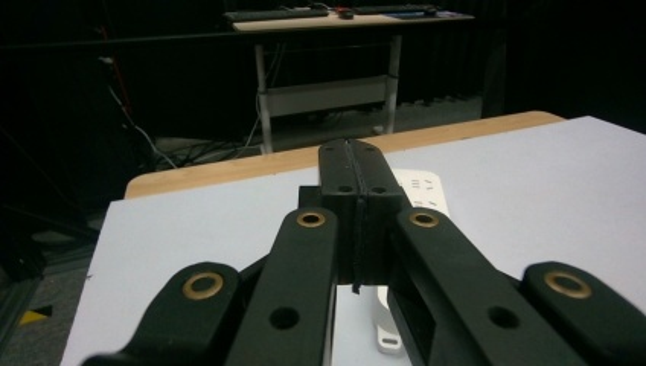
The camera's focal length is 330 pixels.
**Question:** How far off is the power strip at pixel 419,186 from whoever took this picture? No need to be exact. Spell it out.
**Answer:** thirty-seven centimetres

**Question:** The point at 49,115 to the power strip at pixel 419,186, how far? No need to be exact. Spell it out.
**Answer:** one hundred thirty-five centimetres

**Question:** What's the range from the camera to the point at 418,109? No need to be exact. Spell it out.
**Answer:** two hundred eighty-six centimetres

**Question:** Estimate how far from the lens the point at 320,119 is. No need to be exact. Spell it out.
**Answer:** two hundred forty-six centimetres

